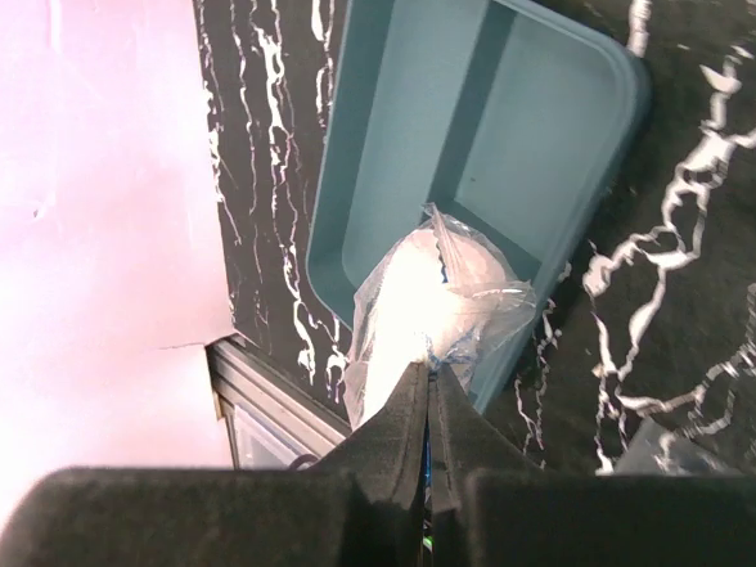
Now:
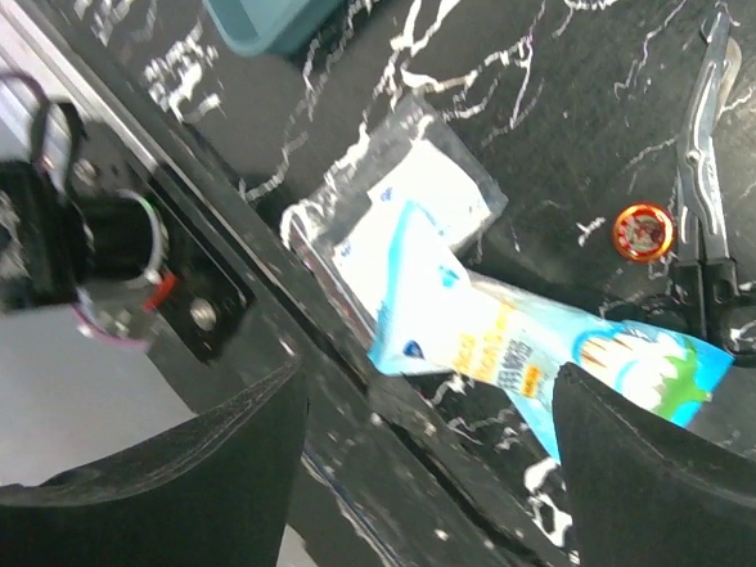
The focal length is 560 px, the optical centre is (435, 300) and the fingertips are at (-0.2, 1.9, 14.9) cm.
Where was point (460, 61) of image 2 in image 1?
[678, 379]
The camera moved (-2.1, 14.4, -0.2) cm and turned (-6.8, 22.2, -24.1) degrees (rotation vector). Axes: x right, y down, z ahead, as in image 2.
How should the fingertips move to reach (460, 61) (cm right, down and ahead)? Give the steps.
Match in image 1: (678, 379)
Lens distortion: small
Corrected for the turn = (678, 379) rotated by (6.8, -22.2, 24.1) degrees = (417, 351)
Shift in y = 351 − 61 = 290 px
Pixels from centre = 351 − 300 = 51 px
Depth = (focal length × move down − pixels from centre × move ahead) / shift = (560 × 14.4 − 51 × (-0.2)) / 290 = (8064 − (-10.2)) / 290 = 8074.2 / 290 = 27.8 cm
Right of the camera = (x − centre x) × depth / focal length = (460 − 435) × 27.8 / 560 = 1.2 cm
Down from the camera = (y − centre y) × depth / focal length = (61 − 300) × 27.8 / 560 = -11.9 cm
Offset = (right, down, depth) − fingertips = (1.2, -11.9, 27.8) − (-0.2, 1.9, 14.9) = (1.4, -13.8, 12.9) cm
Between the fingers? no
